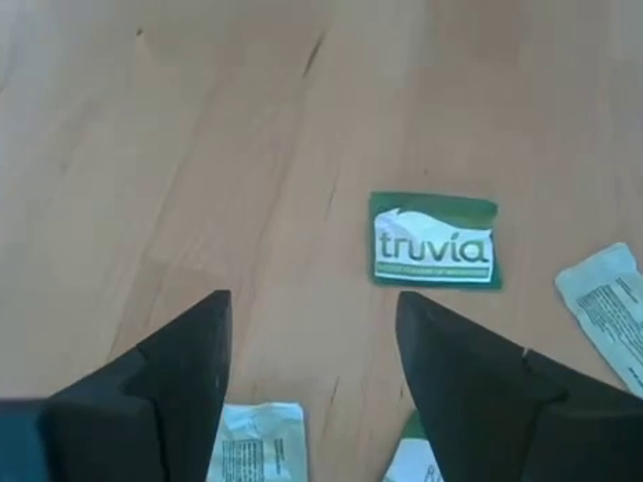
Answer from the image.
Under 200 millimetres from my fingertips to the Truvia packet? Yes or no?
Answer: yes
